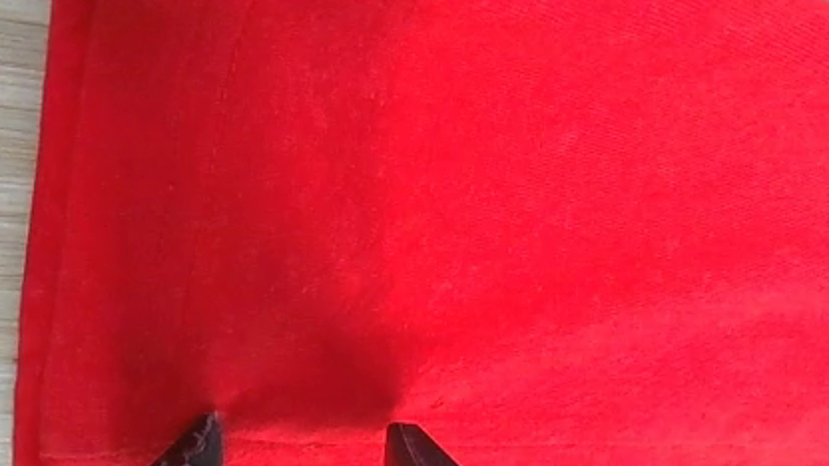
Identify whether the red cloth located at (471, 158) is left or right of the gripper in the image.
Right.

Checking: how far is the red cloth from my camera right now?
13.4cm.

